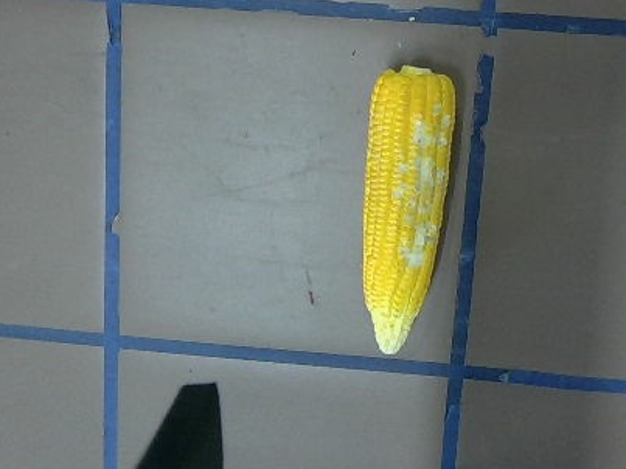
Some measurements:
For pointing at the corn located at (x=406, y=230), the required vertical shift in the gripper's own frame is down.
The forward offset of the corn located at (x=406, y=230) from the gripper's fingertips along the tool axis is 0.272 metres.
